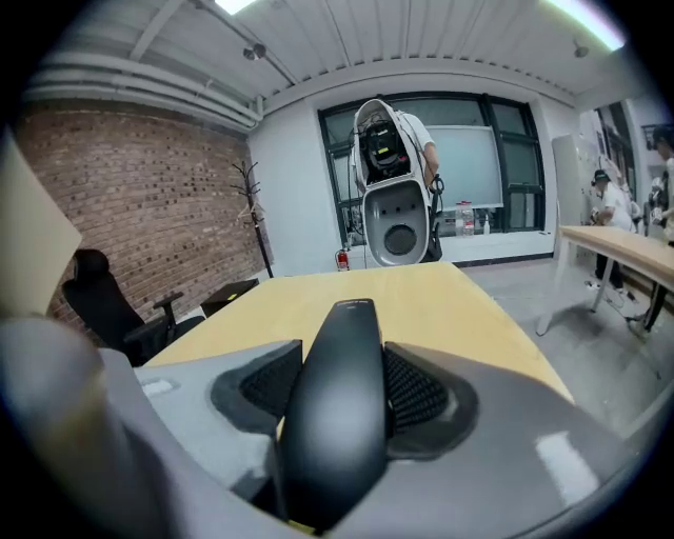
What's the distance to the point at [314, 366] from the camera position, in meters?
0.088 m

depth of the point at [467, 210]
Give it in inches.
67.2 in

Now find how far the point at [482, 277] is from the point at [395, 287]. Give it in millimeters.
1947 mm

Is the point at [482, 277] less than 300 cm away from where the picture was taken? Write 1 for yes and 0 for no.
1

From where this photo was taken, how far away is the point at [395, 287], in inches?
12.5 in

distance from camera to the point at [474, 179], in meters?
1.713 m

